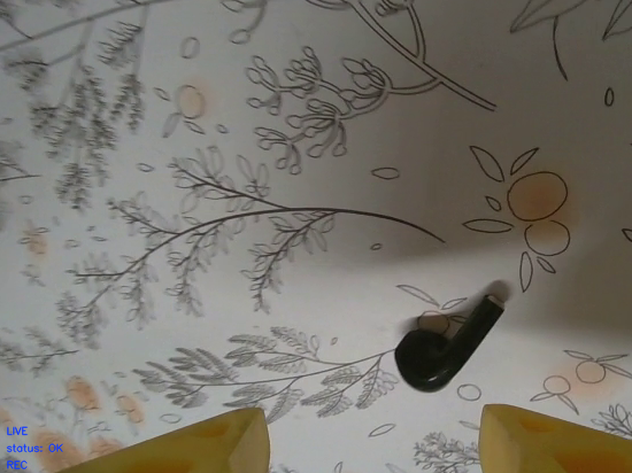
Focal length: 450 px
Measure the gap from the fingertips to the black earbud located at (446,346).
3.2 cm
